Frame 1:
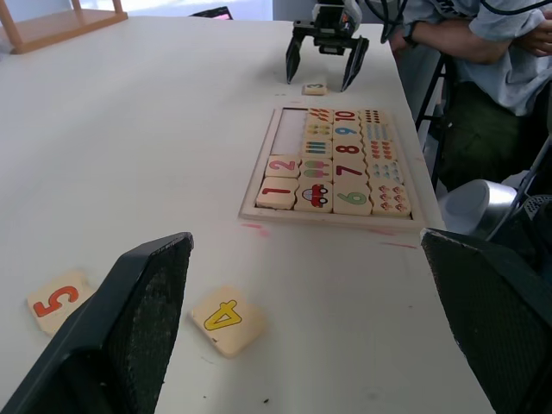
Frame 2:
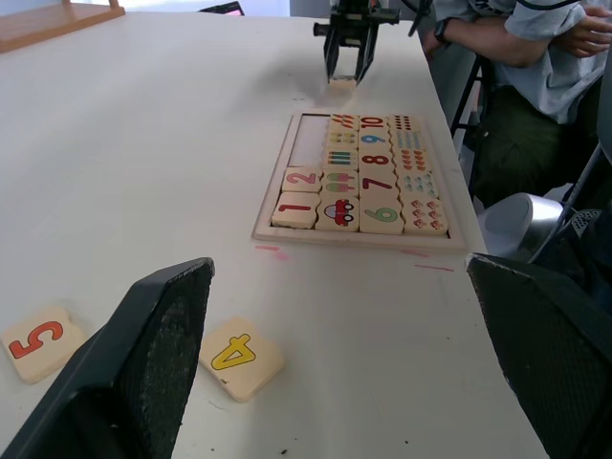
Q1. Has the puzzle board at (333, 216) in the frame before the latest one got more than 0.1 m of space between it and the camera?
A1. Yes

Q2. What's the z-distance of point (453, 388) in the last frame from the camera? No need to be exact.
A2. Approx. 0.16 m

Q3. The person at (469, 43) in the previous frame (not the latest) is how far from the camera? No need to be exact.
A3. Approx. 1.00 m

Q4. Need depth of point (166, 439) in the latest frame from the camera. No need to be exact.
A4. Approx. 0.07 m

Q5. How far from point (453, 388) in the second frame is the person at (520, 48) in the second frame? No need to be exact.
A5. Approx. 1.13 m

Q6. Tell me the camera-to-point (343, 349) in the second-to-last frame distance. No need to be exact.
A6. Approx. 0.17 m

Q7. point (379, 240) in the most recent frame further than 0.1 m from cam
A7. Yes

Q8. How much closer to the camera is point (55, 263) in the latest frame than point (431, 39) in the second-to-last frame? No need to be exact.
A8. 0.86 m

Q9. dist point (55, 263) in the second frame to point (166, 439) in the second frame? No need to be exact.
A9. Approx. 0.20 m

